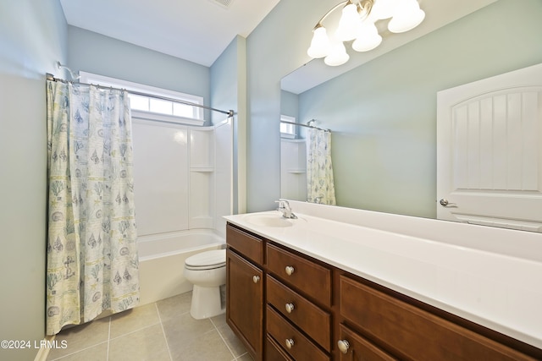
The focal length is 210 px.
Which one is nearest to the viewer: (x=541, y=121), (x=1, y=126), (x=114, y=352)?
(x=541, y=121)

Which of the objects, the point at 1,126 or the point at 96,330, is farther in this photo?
the point at 96,330

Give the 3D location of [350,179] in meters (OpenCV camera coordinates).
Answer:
(0.49, -0.01, 1.30)

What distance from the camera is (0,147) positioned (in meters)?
0.88

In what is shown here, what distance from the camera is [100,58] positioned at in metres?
2.25

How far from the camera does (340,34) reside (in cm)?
123

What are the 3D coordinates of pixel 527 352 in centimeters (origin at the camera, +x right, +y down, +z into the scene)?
(48, 32, 39)

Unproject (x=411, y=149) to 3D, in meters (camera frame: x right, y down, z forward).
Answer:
(0.68, -0.15, 1.02)

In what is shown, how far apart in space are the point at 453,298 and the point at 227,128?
7.44 feet

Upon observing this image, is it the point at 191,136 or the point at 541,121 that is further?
the point at 191,136

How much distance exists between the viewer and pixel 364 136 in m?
1.23

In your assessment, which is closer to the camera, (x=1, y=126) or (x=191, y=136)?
(x=1, y=126)

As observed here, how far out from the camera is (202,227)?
112 inches

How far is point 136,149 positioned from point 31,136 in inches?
49.8

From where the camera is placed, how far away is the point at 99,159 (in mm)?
1695

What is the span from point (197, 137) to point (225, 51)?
3.63 ft

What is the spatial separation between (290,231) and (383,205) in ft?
1.70

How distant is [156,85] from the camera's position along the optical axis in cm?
256

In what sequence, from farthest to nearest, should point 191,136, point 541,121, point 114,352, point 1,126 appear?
1. point 191,136
2. point 114,352
3. point 1,126
4. point 541,121

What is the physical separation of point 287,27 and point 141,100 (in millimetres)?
1911

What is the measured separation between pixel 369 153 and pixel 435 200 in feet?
1.32

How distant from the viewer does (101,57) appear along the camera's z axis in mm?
2256

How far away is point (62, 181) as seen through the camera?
148 centimetres
